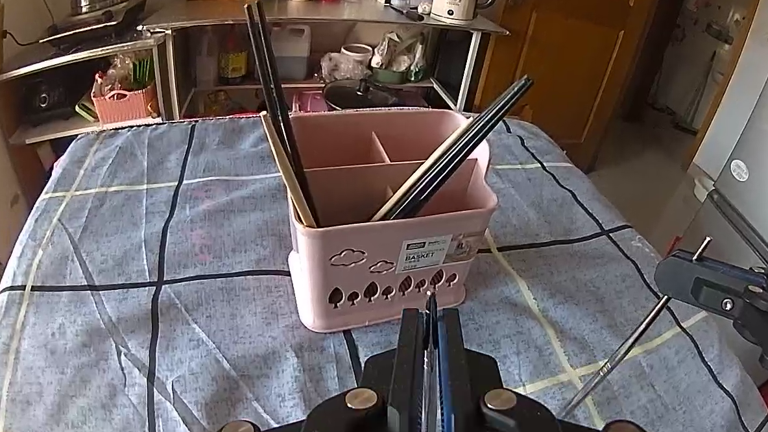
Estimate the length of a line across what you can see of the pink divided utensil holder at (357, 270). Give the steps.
True span ~ 17.0 cm
Edge pixels: (387, 109), (396, 317)
Apparent span = sqrt((396 - 387)**2 + (317 - 109)**2) = 208 px
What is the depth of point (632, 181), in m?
2.162
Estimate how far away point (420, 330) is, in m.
0.109
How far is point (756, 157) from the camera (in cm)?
72.5
